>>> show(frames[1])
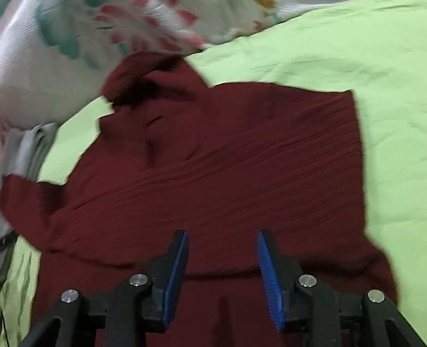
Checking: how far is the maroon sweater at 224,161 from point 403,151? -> 17.8cm.
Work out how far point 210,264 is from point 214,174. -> 9.5cm.
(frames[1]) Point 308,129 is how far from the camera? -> 20.9cm.
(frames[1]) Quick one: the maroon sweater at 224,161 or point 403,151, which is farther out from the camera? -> The maroon sweater at 224,161.
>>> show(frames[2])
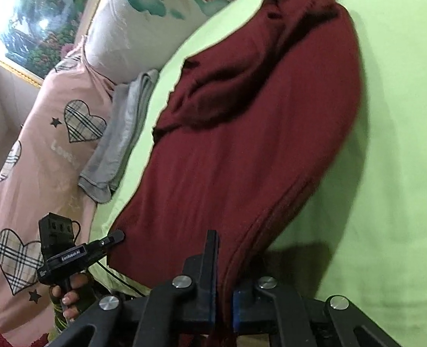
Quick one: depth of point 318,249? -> 13.5cm.
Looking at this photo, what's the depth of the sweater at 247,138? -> 24.5cm.
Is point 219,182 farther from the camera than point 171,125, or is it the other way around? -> Point 171,125.
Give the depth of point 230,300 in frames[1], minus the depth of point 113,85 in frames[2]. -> -77.1cm.
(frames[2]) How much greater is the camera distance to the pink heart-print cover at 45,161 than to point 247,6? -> 20.5cm.
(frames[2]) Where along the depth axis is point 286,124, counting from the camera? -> 19.2cm.
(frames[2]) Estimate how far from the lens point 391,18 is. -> 12.8cm.
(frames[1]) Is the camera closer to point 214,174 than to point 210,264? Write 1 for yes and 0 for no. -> 0
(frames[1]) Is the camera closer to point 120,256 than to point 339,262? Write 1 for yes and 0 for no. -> 0
